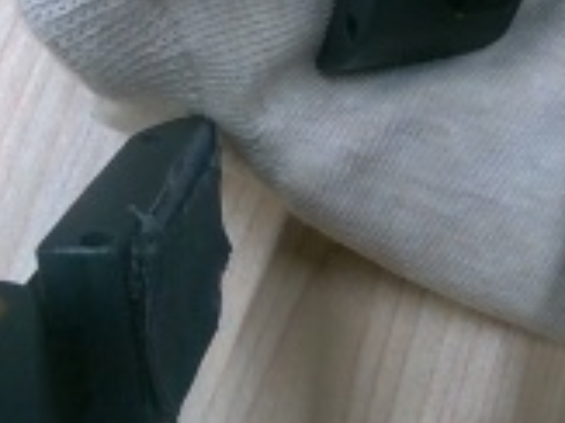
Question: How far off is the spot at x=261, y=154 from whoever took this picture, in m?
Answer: around 0.092 metres

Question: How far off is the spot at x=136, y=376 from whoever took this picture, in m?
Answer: around 0.067 metres

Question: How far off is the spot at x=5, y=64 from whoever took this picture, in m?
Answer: around 0.135 metres

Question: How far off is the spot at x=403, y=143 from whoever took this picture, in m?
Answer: around 0.088 metres

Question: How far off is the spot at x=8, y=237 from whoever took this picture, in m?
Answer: around 0.126 metres

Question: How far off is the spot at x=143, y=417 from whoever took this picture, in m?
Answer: around 0.068 metres

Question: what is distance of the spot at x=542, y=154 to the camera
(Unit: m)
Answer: around 0.087 metres

